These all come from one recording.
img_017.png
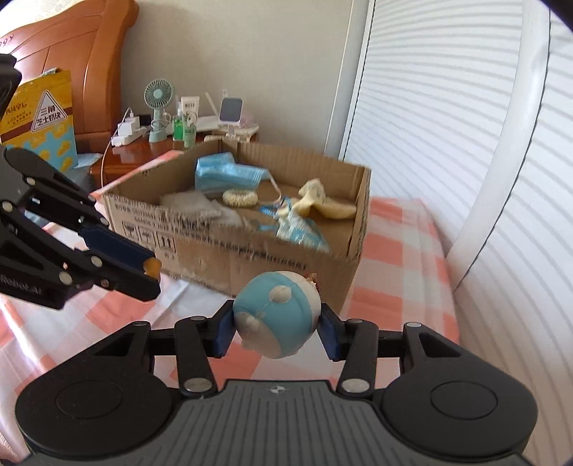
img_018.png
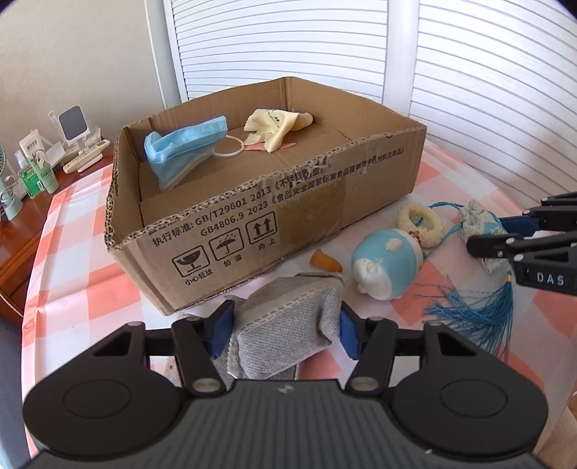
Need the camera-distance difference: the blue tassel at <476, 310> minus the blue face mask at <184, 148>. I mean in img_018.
About -8.1 cm.
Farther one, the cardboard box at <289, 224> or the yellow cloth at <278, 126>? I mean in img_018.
The yellow cloth is the farther one.
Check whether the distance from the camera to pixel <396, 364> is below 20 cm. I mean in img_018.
Yes
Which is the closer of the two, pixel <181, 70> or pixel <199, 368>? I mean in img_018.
Pixel <199, 368> is the nearer one.
